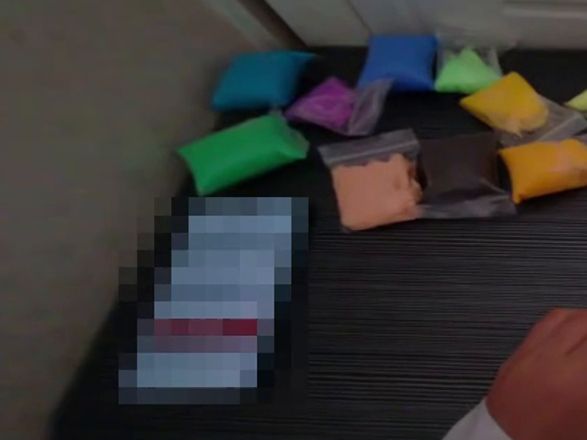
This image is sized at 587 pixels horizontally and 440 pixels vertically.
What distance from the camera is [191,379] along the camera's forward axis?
1.006 ft

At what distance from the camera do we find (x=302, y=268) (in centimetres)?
32.9

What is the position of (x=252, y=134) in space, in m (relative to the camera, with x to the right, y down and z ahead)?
(-0.021, -0.069, 0.354)

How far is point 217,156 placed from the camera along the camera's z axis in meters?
0.36

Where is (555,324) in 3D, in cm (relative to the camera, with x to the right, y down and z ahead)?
(9.7, 6.1, 18.2)

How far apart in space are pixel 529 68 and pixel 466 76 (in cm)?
12.1

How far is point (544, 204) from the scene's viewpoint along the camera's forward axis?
0.836 feet

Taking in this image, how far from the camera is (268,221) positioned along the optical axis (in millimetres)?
349

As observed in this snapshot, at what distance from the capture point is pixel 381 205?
0.30m

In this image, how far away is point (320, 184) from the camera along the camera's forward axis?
337 millimetres

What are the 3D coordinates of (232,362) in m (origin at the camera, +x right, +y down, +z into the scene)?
(-0.029, 0.098, 0.297)

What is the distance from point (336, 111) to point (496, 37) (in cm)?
13.2

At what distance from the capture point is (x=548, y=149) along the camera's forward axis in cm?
24.3

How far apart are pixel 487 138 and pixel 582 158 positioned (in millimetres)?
69

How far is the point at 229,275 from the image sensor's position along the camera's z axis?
35.0 cm
